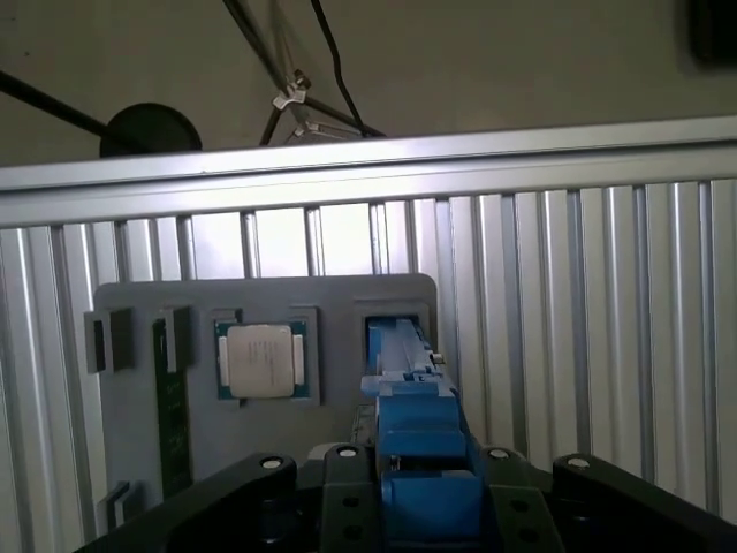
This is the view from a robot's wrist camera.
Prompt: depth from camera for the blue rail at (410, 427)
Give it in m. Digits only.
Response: 0.107

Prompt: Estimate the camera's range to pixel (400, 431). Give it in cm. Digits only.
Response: 10.5

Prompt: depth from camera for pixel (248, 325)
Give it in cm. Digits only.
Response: 25.9

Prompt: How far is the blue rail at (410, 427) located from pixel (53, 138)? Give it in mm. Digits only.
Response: 1310

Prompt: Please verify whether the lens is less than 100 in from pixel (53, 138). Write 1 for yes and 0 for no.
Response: 1

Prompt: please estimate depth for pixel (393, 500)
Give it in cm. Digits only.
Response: 9.0

